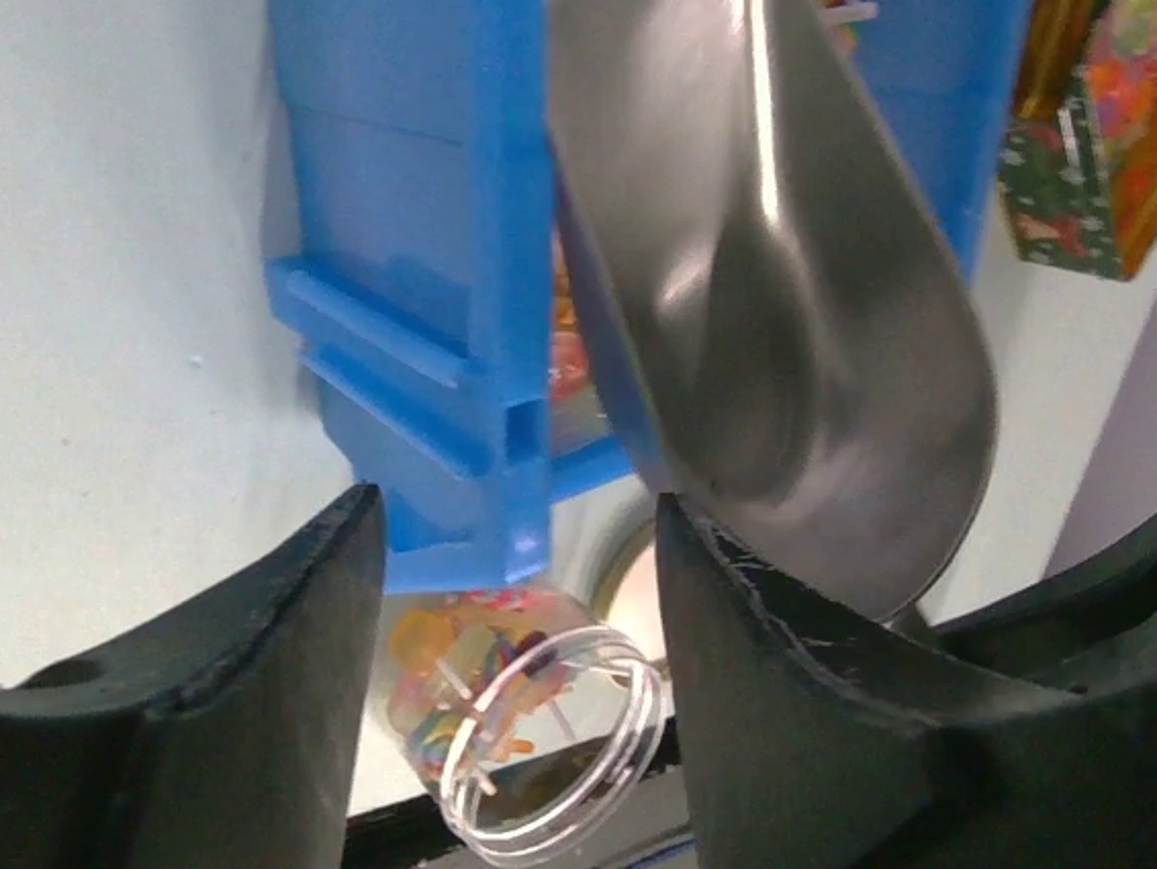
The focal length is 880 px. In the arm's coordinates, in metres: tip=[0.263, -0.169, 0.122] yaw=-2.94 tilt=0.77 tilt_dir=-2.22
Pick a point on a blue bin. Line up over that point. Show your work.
Blue bin: pixel (411, 291)
Where the gripper would land: (462, 472)
Gap right in the picture ≈ 0.008 m, ignoring height (the point only appears left of the landing spot because of the viewpoint)
Gap up in the picture ≈ 0.027 m
Picture right, in the arm's axes = (cos(yaw), sin(yaw)) = (cos(-2.94), sin(-2.94)) = (-0.980, -0.200)
Picture up, in the arm's axes = (-sin(yaw), cos(yaw)) = (0.200, -0.980)
Move = gap right · picture right + gap up · picture up = 0.008 · (-0.980, -0.200) + 0.027 · (0.200, -0.980) = (-0.002, -0.028) m
Goal = tip + move = (0.263, -0.169) + (-0.002, -0.028) = (0.261, -0.197) m
Distance to move = √((-0.002)² + (-0.028)²) = 0.028 m
Lined up already (within 0.02 m)? 0.028 ≥ 0.02, so no
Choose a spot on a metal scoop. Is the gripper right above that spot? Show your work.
Metal scoop: pixel (792, 371)
Where the gripper would land: (462, 472)
Gap right in the picture ≈ 0.086 m
Gap up in the picture ≈ 0.003 m
Picture right, in the arm's axes = (cos(yaw), sin(yaw)) = (cos(-2.94), sin(-2.94)) = (-0.980, -0.200)
Picture up, in the arm's axes = (-sin(yaw), cos(yaw)) = (0.200, -0.980)
Move = gap right · picture right + gap up · picture up = 0.086 · (-0.980, -0.200) + 0.003 · (0.200, -0.980) = (-0.084, -0.020) m
Goal = tip + move = (0.263, -0.169) + (-0.084, -0.020) = (0.179, -0.189) m
Distance to move = √((-0.084)² + (-0.020)²) = 0.086 m
Lined up (within 0.02 m)? 0.086 ≥ 0.02, so no
